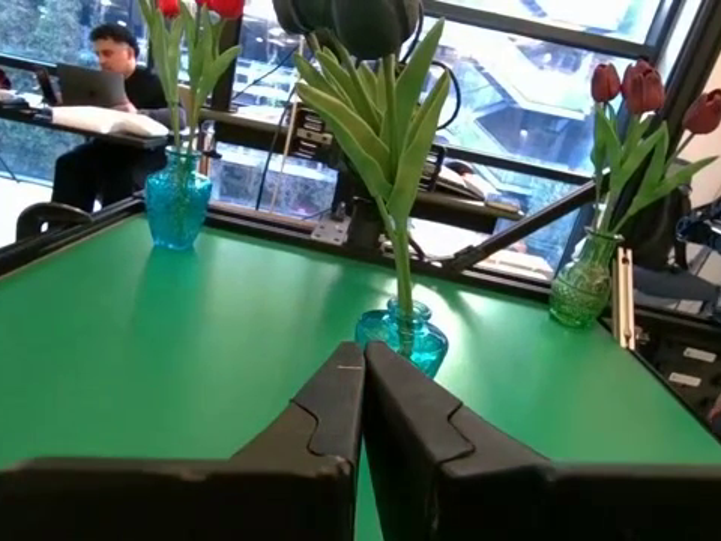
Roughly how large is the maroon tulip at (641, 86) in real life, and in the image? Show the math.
Actual size ≈ 5.7 cm
Endpoints: (634, 65), (650, 111)
Size in pixels = √((650 − 634)² + (111 − 65)²) = 49 px
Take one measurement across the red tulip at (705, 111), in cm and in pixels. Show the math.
Actual size ≈ 5.6 cm
Endpoints: (695, 133), (717, 88)
Size in pixels = √((717 − 695)² + (133 − 88)²) = 50 px
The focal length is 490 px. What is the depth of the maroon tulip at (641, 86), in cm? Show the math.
Distance = focal length × actual size ÷ size in pixels = 490 × 5.7 ÷ 49 = 57.0 cm
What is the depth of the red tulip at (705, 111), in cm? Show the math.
Distance = focal length × actual size ÷ size in pixels = 490 × 5.6 ÷ 50 = 54.9 cm
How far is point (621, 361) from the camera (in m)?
0.614
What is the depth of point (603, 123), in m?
0.600
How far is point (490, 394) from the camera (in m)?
0.474
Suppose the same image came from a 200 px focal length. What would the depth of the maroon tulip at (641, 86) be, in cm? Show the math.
Distance = focal length × actual size ÷ size in pixels = 200 × 5.7 ÷ 49 = 23.3 cm
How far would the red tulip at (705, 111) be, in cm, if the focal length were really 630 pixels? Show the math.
Distance = focal length × actual size ÷ size in pixels = 630 × 5.6 ÷ 50 = 70.6 cm
